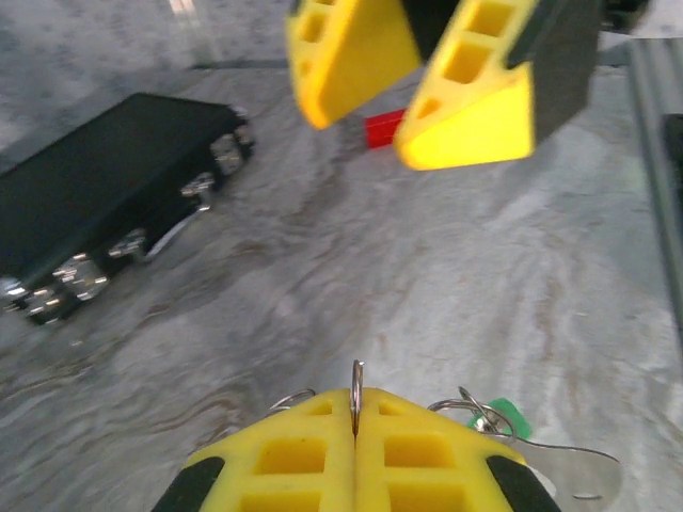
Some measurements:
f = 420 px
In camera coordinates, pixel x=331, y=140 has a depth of 527 mm.
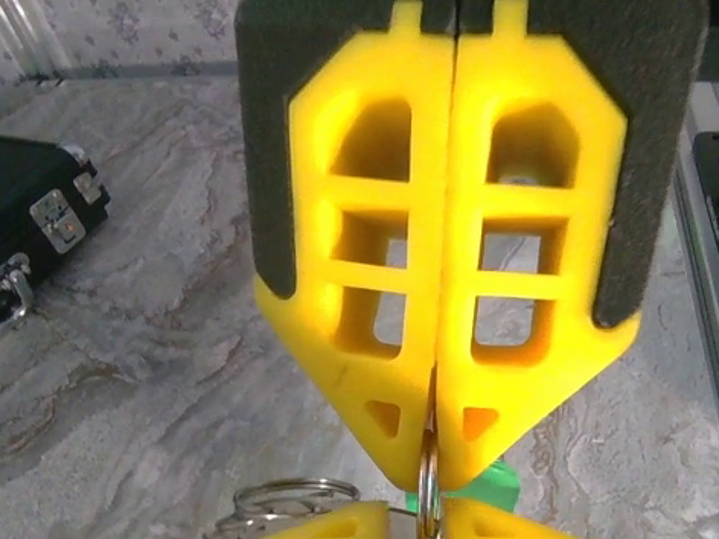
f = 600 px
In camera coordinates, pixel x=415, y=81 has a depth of 69 mm.
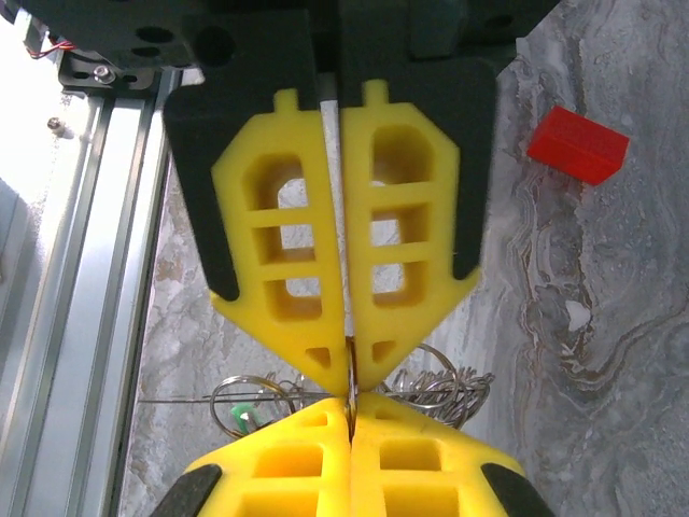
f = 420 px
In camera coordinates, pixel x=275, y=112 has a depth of 68 mm.
